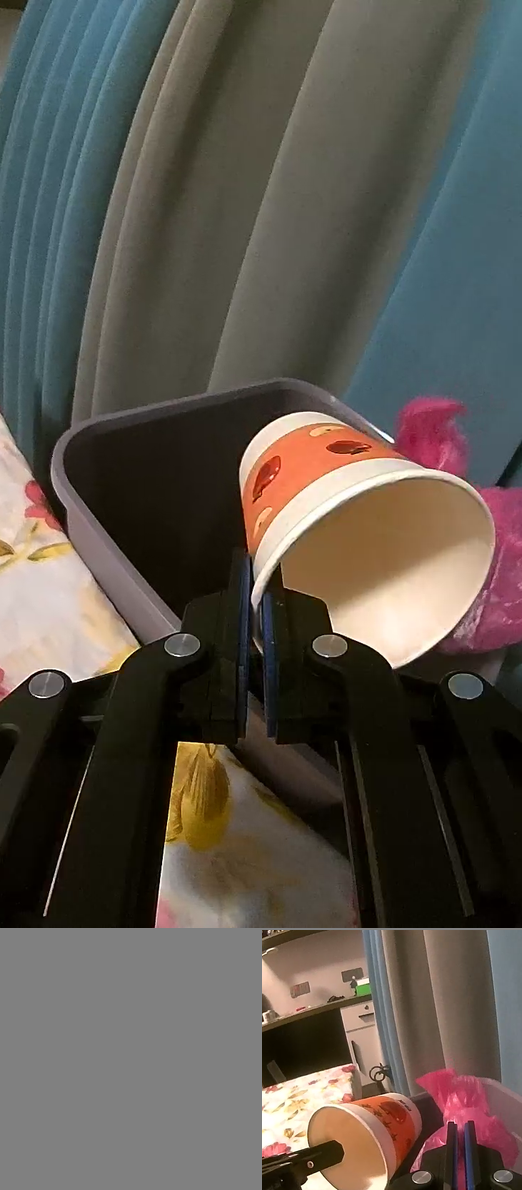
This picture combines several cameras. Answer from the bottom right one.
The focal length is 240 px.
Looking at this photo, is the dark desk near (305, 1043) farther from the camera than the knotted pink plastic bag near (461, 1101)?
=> Yes.
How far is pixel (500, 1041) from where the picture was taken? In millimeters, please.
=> 288
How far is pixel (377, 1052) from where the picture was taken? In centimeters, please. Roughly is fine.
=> 149
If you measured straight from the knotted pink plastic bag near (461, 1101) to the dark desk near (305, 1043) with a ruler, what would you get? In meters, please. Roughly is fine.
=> 1.60
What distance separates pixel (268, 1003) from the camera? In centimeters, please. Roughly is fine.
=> 181
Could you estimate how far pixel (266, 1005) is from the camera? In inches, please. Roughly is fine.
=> 71
